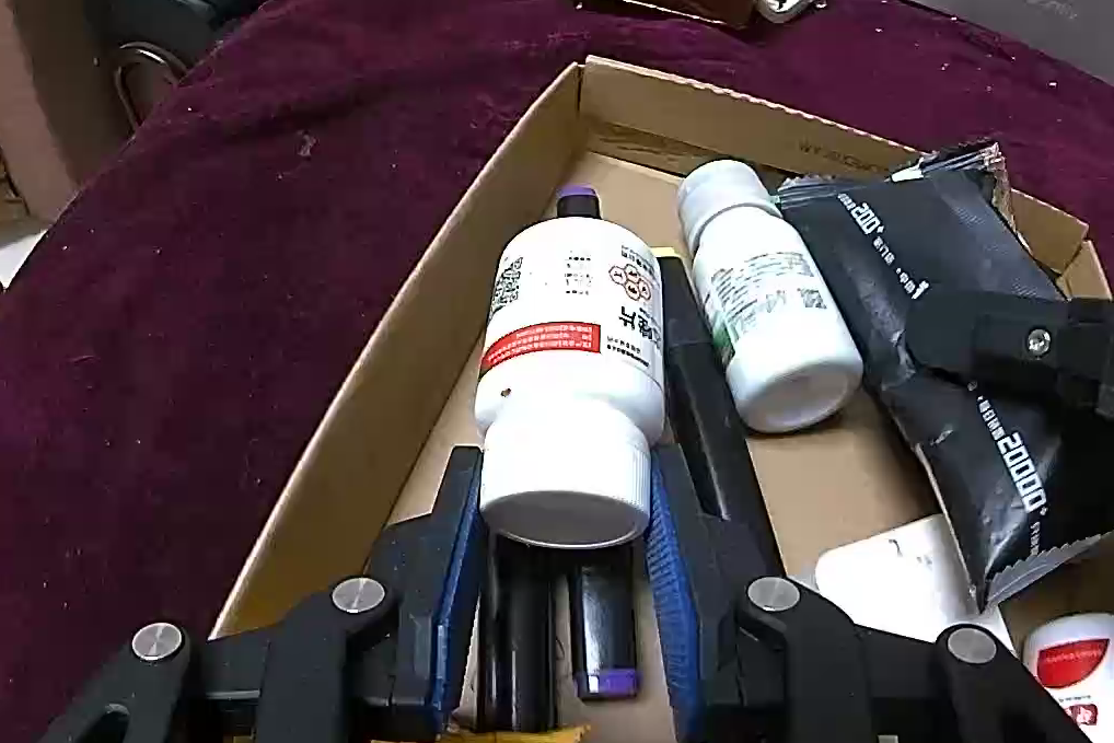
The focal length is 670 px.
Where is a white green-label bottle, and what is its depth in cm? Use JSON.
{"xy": [765, 304], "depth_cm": 15.8}
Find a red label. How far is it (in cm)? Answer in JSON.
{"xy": [577, 340], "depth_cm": 11.1}
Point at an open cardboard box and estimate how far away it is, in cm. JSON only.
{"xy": [382, 348], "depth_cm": 13.8}
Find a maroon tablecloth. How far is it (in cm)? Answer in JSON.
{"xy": [229, 217], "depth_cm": 20.2}
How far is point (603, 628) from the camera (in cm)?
12.1
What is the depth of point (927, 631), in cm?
11.3
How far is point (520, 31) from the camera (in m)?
0.291
